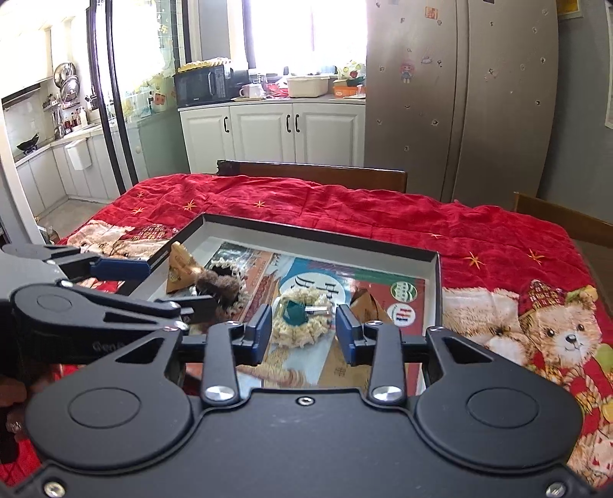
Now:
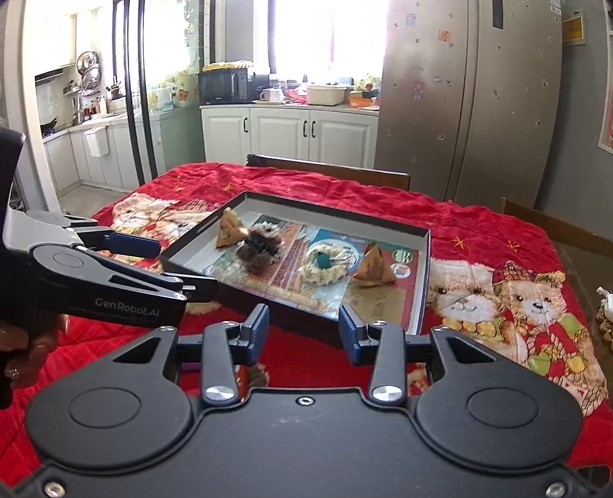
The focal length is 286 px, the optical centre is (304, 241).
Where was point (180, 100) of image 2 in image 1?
[157, 105]
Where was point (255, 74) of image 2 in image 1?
[232, 70]
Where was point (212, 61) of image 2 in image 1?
[187, 61]
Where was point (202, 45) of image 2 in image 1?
[176, 46]
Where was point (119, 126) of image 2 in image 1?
[99, 137]
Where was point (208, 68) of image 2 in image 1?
[183, 69]
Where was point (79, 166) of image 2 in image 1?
[64, 180]
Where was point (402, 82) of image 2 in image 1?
[389, 66]
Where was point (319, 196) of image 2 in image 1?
[296, 209]
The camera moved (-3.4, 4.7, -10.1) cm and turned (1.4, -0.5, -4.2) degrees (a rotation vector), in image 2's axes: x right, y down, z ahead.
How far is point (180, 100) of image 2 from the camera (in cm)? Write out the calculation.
Match in image 1: (157, 105)
Lens distortion: too large to triangulate
Depth: about 188.1 cm
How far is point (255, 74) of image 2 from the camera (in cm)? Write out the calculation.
Match in image 1: (232, 70)
Lens distortion: too large to triangulate
Depth: about 176.7 cm
